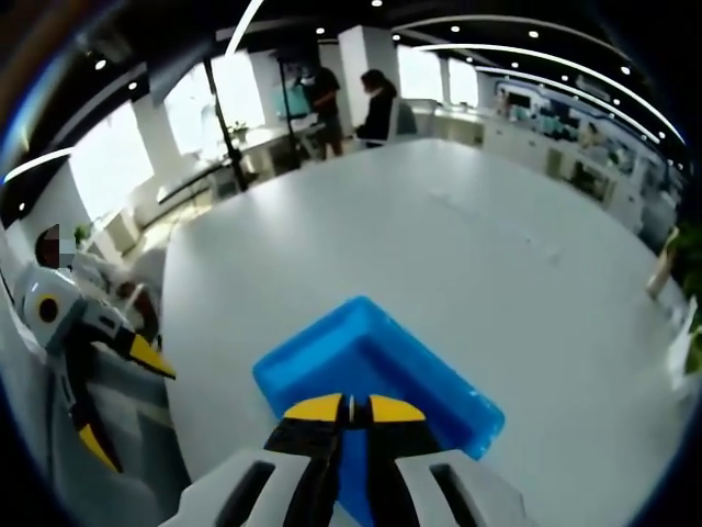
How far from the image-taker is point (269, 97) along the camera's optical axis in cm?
280.9

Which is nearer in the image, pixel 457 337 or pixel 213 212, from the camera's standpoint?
pixel 457 337

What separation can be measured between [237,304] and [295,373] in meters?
0.157

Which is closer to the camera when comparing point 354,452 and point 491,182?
point 354,452

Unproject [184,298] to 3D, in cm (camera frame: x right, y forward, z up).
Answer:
(-29.4, 32.8, -2.9)

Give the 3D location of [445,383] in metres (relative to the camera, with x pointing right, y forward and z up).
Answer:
(0.073, 0.163, -0.081)

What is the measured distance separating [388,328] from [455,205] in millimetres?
356

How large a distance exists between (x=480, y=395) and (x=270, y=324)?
9.49 inches

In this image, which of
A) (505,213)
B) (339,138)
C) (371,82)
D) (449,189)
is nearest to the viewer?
(505,213)

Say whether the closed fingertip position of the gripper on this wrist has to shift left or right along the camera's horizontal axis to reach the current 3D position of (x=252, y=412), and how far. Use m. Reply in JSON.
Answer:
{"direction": "left", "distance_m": 0.106}

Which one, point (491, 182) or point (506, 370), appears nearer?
point (506, 370)

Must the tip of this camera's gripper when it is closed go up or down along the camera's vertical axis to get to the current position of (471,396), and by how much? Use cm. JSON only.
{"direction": "down", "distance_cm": 2.4}

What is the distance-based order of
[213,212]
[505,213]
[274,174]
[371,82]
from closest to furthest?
[505,213] → [213,212] → [371,82] → [274,174]

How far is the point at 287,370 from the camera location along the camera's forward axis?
0.199m

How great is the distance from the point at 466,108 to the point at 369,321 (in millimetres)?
5370

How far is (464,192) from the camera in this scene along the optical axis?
476 millimetres

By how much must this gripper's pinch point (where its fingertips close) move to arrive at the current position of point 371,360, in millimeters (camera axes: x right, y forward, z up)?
(13, 97, -17)

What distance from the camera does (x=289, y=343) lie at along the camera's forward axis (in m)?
0.190

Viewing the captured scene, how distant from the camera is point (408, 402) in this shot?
18.8 centimetres

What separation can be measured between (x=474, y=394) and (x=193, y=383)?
29.7 centimetres

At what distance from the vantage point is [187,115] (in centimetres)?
226.3

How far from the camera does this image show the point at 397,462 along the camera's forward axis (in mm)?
50

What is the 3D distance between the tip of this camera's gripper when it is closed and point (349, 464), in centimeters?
9.6

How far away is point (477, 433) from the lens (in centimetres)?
14.6

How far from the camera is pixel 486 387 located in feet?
0.611

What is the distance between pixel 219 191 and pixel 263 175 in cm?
80.1

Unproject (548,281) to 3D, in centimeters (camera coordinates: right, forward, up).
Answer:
(29.7, 26.2, 0.0)
